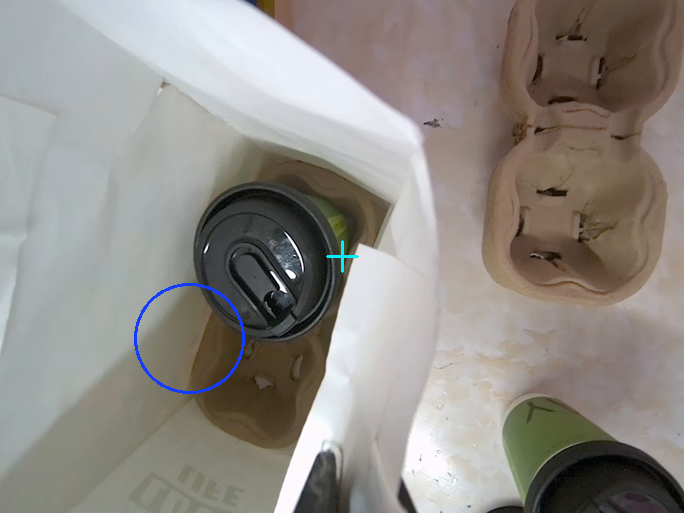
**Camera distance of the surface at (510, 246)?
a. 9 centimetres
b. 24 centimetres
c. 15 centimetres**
b.

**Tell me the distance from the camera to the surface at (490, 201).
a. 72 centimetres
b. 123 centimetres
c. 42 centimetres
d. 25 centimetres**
d.

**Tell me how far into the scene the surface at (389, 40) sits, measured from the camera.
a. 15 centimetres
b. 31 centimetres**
b.

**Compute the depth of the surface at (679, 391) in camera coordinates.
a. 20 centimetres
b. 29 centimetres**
b.

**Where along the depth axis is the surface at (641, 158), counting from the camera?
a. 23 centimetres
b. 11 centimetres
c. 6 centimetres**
a.

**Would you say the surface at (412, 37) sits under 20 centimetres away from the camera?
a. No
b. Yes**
a.

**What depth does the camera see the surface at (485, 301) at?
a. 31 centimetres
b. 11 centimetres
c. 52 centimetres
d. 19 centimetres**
a.

